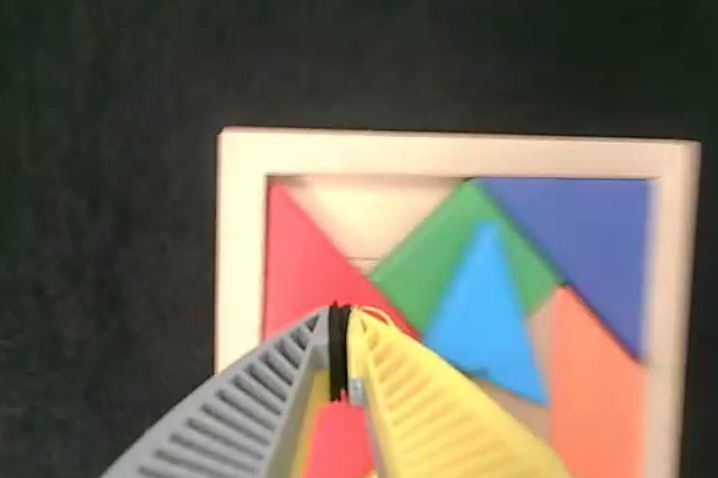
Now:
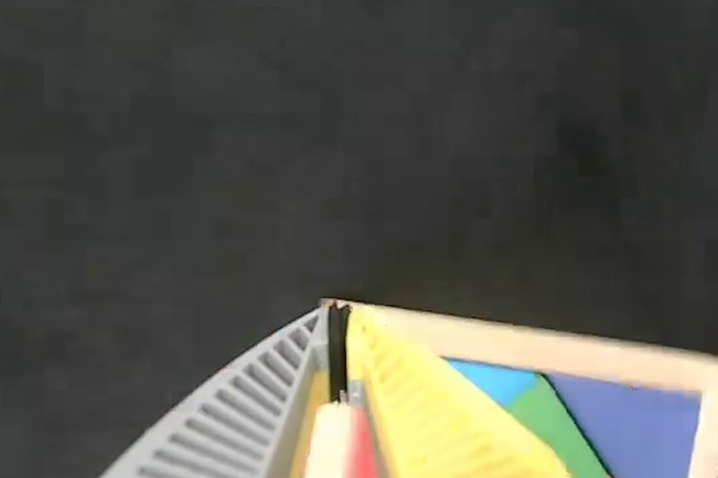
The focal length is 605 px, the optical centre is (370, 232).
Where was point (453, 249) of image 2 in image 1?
[347, 62]
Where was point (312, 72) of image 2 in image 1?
out of view
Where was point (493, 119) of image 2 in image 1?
out of view
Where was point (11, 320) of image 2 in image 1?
out of view
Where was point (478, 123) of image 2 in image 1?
out of view
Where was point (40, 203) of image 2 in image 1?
out of view
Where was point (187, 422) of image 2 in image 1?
on the gripper
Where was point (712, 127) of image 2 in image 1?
out of view
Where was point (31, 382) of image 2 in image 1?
out of view
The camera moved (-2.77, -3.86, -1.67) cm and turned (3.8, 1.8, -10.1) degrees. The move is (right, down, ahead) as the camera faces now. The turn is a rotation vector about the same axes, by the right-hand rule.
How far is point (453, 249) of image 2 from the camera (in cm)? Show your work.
In image 1: (347, 62)
Lens distortion: small
Corrected for the turn = (347, 62) rotated by (-3.8, -1.8, 10.1) degrees = (355, 101)
Shift in y = 101 − 249 = -148 px
Pixels from centre = 101 − 232 = -131 px
Depth = (focal length × move down − pixels from centre × move ahead) ÷ shift = (605 × (-3.86) − (-131) × (-1.67)) ÷ (-148) = (-2335.3 − 218.77) ÷ (-148) = -2554.07 ÷ (-148) = 17.3 cm
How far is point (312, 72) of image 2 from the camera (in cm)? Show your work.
In image 1: out of view, so can't triangulate
Depth ≈ 16.5 cm
